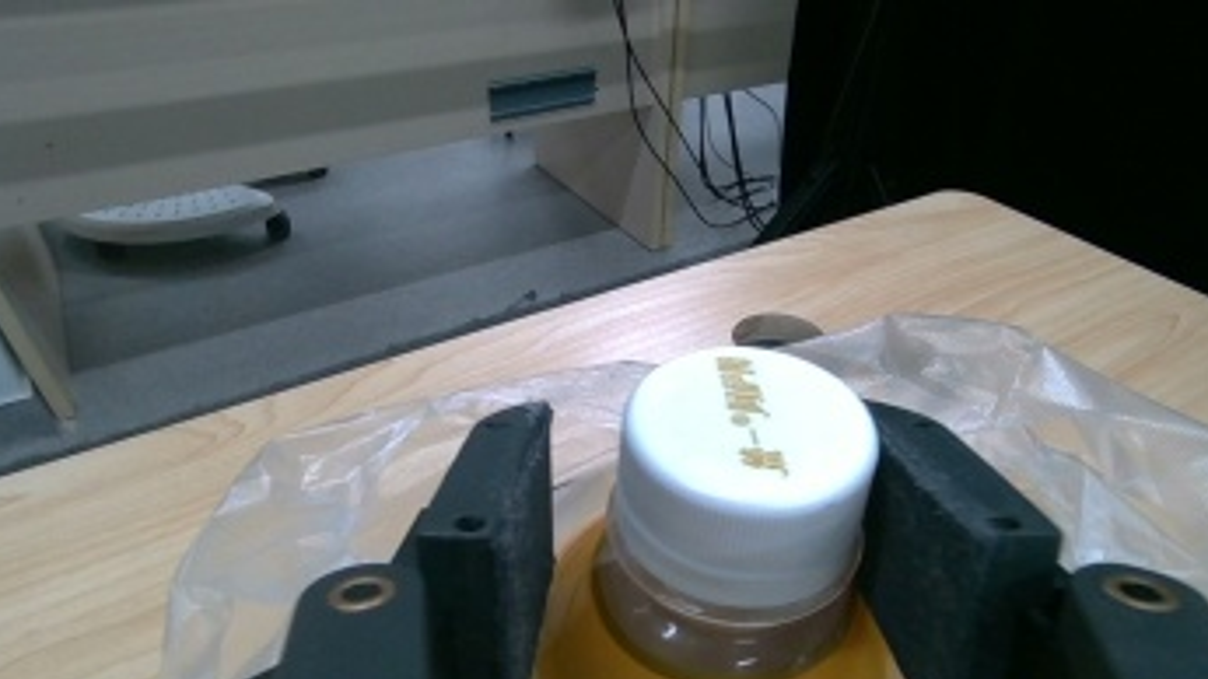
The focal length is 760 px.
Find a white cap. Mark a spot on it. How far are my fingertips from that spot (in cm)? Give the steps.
Where the fingertips would meet: pixel (685, 470), depth ≈ 11.4 cm
White cap: pixel (751, 432), depth ≈ 7.7 cm
Ahead = object depth − fingertip depth = 7.7 − 11.4 = -3.7 cm
Right of the fingertips ≈ 0.4 cm
Down from the fingertips ≈ -0.6 cm
Distance = √(ahead² + right² + down²) = √((-3.7)² + 0.4² + (-0.6)²) = 3.8 cm
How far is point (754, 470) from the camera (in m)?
0.073
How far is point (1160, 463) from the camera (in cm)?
22.7
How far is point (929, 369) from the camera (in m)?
0.236
